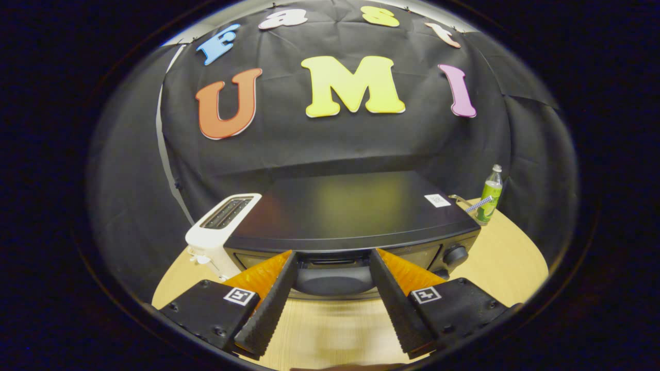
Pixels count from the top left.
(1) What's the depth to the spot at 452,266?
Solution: 16.1 cm.
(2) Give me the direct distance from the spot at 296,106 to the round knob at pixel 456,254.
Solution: 59.8 cm.
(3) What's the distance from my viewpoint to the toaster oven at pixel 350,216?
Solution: 21.3 cm.
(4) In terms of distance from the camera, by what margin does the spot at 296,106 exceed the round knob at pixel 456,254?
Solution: 33.1 cm.
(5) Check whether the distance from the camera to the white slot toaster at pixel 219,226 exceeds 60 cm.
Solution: No.
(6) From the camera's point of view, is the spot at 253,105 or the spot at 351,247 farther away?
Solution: The spot at 253,105.
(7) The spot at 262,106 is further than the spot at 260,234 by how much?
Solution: 28.7 cm.
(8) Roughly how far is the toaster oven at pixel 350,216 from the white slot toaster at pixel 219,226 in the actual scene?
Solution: 23.8 cm.
